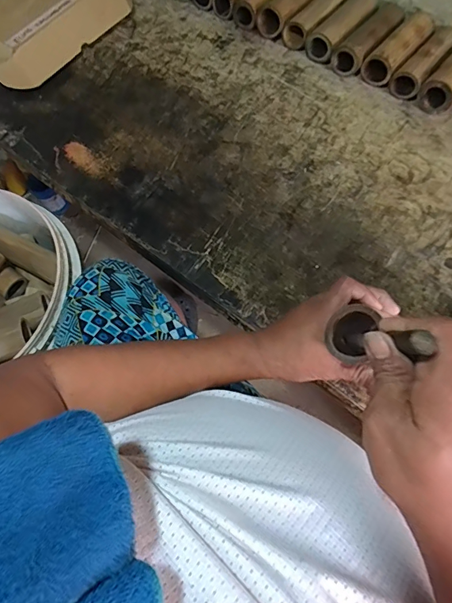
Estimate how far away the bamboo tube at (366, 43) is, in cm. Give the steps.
Endpoints: (396, 5), (337, 73)
True size: about 16.7 cm
Size in the image = sqrt((396 - 337)^2 + (73 - 5)^2) = 90 px
Focal length: about 410 px
Distance from the camera = focal length * true size / size in the image = 410 * 16.7 / 90 = 76.1 cm
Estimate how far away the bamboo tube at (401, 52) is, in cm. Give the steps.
Endpoints: (427, 13), (365, 82)
True size: about 16.9 cm
Size in the image = sqrt((427 - 365)^2 + (82 - 13)^2) = 93 px
Distance from the camera = focal length * true size / size in the image = 410 * 16.9 / 93 = 74.5 cm
